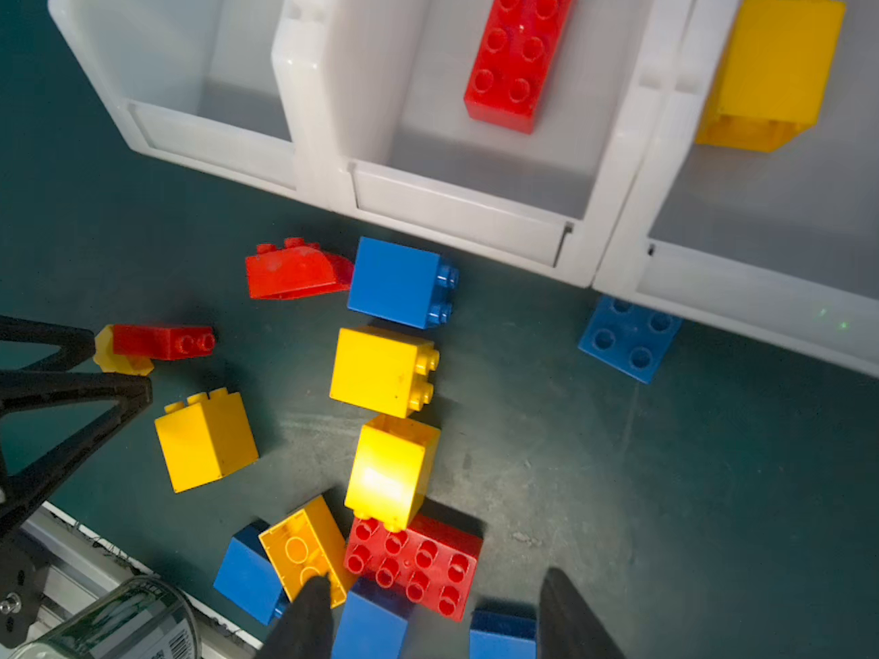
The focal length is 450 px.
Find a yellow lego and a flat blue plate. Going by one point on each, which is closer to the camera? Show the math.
Yellow lego: pixel (772, 72), depth ≈ 16.4 cm
Flat blue plate: pixel (627, 336), depth ≈ 19.3 cm
Compare the depths: 16.4 < 19.3
Closer to the camera: yellow lego
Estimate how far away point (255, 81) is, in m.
0.248
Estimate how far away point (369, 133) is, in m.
0.206
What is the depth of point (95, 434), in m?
0.213
